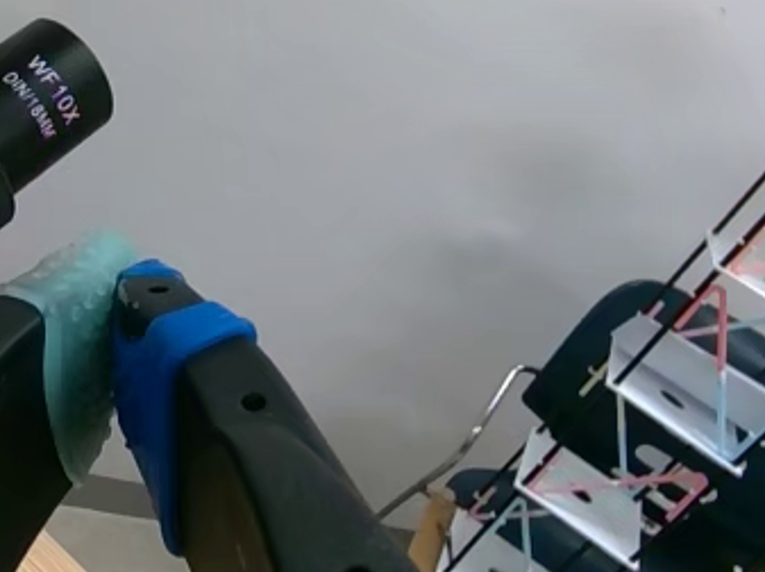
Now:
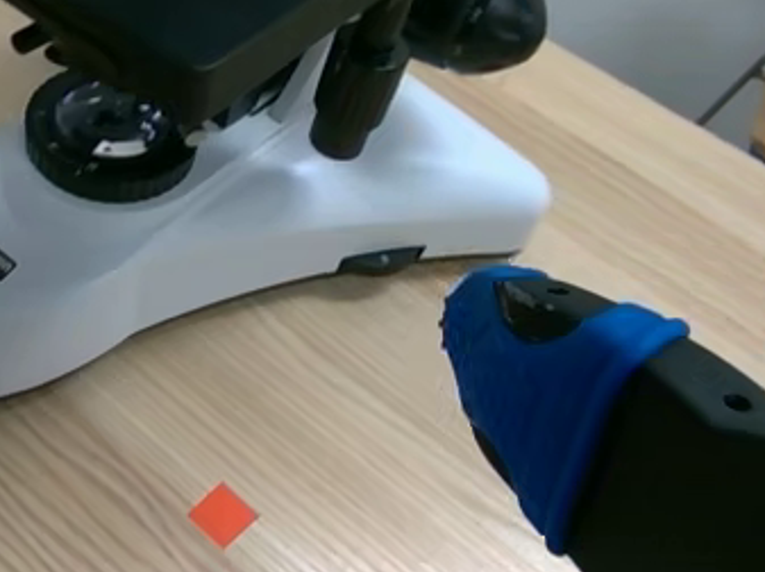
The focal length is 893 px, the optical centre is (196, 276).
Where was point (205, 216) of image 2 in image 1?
out of view
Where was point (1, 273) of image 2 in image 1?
out of view
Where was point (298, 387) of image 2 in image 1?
out of view
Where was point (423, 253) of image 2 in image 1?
out of view
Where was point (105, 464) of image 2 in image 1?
out of view
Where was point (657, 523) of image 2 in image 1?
on the gripper
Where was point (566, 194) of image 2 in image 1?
out of view
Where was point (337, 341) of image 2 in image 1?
out of view
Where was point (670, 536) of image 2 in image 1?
on the gripper
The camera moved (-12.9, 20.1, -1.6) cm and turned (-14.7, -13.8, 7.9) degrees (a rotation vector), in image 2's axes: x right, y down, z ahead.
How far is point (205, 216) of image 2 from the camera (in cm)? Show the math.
In image 1: out of view, so can't triangulate
Estimated depth ≈ 33.7 cm
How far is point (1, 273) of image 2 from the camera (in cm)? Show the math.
In image 1: out of view, so can't triangulate
Estimated depth ≈ 31.5 cm
